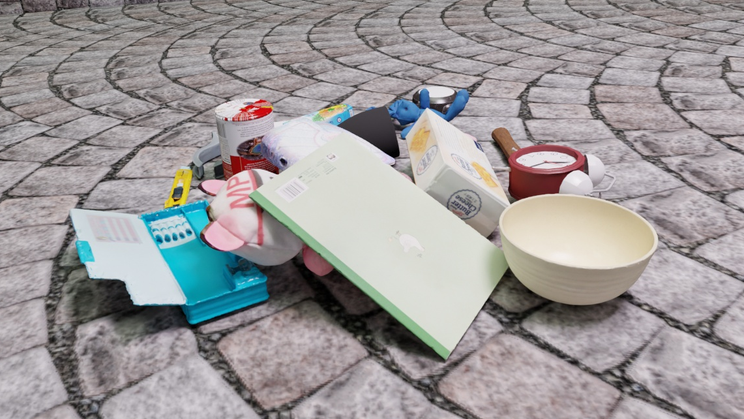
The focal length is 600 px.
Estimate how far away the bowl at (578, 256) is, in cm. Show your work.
Edges: (501, 245), (657, 245)
True size ≈ 16.4 cm
Size in pixels = 657 - 501 = 156 px
Depth = focal length · true size / size in pixels = 600 · 16.4 / 156 = 63.1 cm
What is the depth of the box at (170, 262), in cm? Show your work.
Edges: (90, 278), (257, 267)
True size ≈ 19.4 cm
Size in pixels = √((257 - 90)² + (278 - 267)²) = 167 px
Depth = focal length · true size / size in pixels = 600 · 19.4 / 167 = 69.7 cm
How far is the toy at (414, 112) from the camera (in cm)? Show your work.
Edges: (392, 118), (465, 89)
True size ≈ 14.0 cm
Size in pixels = √((465 - 392)² + (118 - 89)²) = 79 px
Depth = focal length · true size / size in pixels = 600 · 14.0 / 79 = 106.3 cm
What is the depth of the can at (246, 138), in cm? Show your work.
Edges: (242, 98), (251, 169)
True size ≈ 10.7 cm
Size in pixels = √((251 - 242)² + (169 - 98)²) = 72 px
Depth = focal length · true size / size in pixels = 600 · 10.7 / 72 = 89.2 cm
